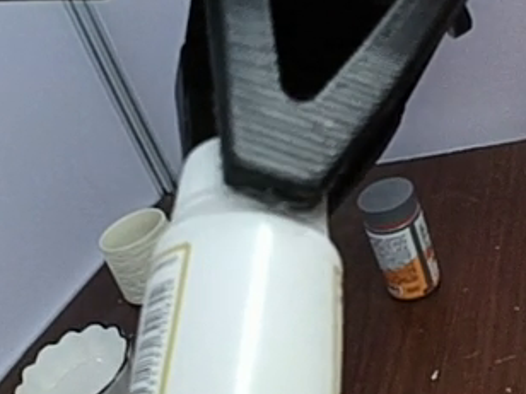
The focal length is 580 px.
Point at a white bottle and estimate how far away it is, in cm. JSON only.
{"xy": [236, 367], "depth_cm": 7.1}
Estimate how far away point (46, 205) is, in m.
0.813
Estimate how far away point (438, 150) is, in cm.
78.6
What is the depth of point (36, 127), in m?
0.829
